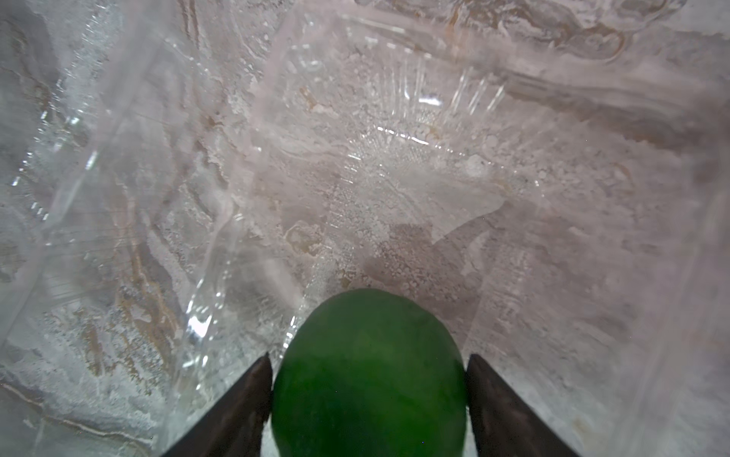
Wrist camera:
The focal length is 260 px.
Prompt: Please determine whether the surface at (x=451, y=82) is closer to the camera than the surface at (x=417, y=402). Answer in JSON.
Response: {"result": false}

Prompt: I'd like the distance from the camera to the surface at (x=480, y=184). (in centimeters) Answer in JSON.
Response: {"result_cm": 12.5}

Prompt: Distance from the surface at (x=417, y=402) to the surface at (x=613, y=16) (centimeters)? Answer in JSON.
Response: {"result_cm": 17.2}

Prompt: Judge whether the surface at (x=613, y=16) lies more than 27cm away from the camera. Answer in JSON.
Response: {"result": false}

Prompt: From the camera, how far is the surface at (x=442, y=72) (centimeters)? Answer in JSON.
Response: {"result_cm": 12.7}

